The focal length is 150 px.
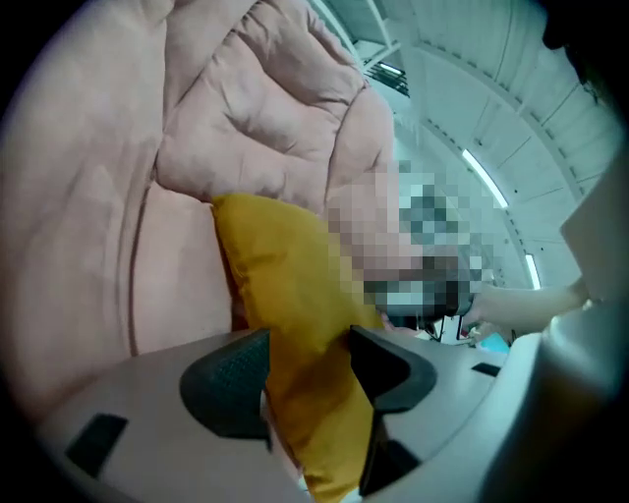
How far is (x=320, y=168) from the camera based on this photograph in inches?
13.36

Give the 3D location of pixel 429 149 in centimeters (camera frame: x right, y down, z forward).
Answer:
(333.3, -298.9, 312.2)

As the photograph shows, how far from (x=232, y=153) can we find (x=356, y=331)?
0.945 feet

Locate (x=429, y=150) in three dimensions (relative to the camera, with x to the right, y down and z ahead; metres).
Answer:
(3.342, -2.968, 3.141)

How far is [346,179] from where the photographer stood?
0.367m

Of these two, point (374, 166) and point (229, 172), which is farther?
point (374, 166)

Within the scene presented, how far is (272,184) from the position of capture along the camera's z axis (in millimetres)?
276

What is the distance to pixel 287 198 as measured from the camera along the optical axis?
0.310 m

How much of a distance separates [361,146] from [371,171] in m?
0.073

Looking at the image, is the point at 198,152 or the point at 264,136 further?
the point at 264,136

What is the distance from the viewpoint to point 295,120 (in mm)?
259

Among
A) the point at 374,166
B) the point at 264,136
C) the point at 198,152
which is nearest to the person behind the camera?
the point at 198,152

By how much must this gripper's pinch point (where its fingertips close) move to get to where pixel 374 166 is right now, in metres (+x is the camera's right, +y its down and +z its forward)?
(0.157, -0.289, 0.244)

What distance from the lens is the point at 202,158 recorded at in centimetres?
15.9

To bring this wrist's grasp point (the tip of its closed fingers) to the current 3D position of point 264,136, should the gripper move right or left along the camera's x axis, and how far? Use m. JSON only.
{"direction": "left", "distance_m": 0.105}

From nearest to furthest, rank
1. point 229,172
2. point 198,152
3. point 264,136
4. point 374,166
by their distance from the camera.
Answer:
point 198,152, point 229,172, point 264,136, point 374,166

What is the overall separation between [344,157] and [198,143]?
0.329 meters

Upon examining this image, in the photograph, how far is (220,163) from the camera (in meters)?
0.185

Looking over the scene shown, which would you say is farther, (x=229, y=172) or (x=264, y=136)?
(x=264, y=136)

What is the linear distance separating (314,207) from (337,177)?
105mm

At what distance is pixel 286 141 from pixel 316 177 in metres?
0.108

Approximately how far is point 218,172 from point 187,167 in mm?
48

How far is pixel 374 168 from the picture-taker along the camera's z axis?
0.353 meters

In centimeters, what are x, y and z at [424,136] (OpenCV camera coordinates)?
(292.0, -312.5, 279.8)

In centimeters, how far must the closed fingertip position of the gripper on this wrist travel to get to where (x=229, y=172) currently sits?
25.1

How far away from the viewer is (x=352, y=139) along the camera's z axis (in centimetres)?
33.6
